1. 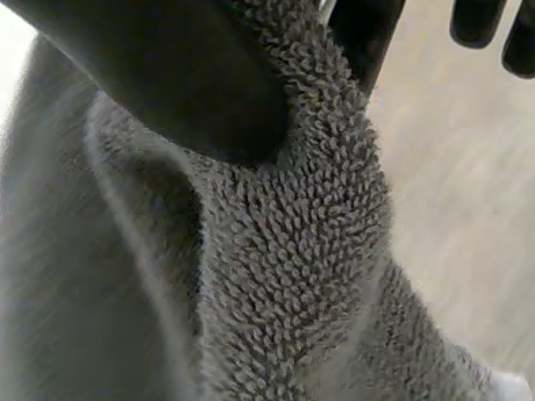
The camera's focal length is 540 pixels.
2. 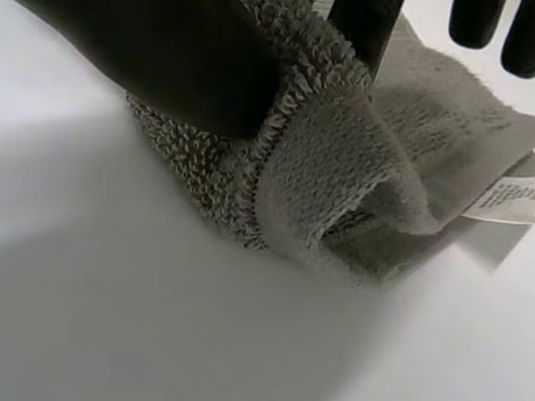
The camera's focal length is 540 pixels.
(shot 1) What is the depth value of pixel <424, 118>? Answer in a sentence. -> Judging by eye, pixel <424, 118> is 0.734 m from the camera.
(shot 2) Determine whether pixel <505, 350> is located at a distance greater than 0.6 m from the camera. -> Nope
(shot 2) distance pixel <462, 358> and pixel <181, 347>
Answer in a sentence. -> The actual distance between pixel <462, 358> and pixel <181, 347> is close to 0.144 m.
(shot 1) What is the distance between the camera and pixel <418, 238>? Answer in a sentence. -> Seen from the camera, pixel <418, 238> lies at a depth of 0.682 m.
